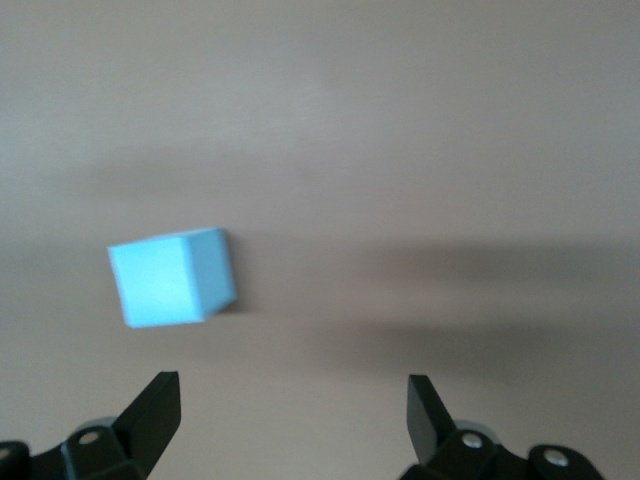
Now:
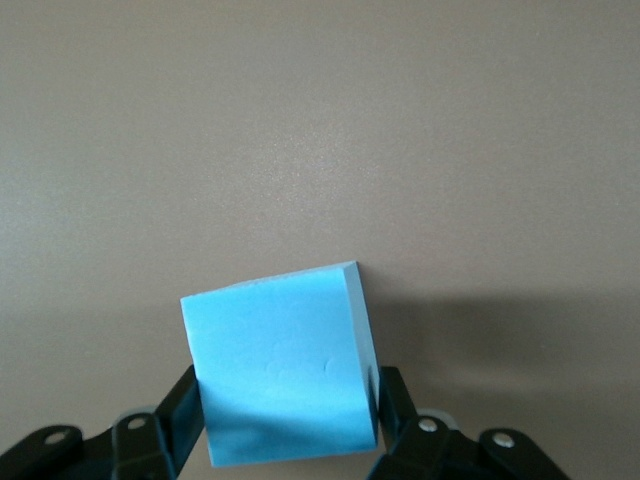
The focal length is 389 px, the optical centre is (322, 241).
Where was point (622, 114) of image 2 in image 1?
[363, 151]
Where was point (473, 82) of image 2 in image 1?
[284, 125]
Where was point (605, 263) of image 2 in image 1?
[350, 235]
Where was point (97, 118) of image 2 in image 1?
[66, 132]
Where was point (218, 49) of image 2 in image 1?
[138, 93]
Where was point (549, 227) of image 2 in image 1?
[322, 214]
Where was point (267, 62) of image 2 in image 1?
[167, 104]
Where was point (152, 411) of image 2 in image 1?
on the gripper
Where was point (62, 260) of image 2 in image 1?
[53, 221]
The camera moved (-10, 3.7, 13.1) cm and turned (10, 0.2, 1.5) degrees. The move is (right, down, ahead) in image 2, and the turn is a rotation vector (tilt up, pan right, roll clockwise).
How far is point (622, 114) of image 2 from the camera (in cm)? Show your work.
In image 1: (363, 151)
Lens distortion: small
Without the rotation = (363, 151) rotated by (-10, -0.2, -1.5) degrees = (359, 219)
Parallax in x = 359 − 622 = -263 px
Pixels from centre = 359 − 322 = 37 px
Depth = (focal length × move right − pixels from centre × move ahead) / parallax = (389 × (-10) − 37 × 13.1) / (-263) = (-3890 − 484.7) / (-263) = -4374.7 / (-263) = 16.6 cm
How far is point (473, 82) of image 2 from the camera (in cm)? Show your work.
In image 1: (284, 125)
Lens distortion: small
Without the rotation = (284, 125) rotated by (-10, -0.2, -1.5) degrees = (282, 197)
Parallax in x = 282 − 473 = -191 px
Pixels from centre = 282 − 322 = -40 px
Depth = (focal length × move right − pixels from centre × move ahead) / parallax = (389 × (-10) − (-40) × 13.1) / (-191) = (-3890 − (-524)) / (-191) = -3366 / (-191) = 17.6 cm
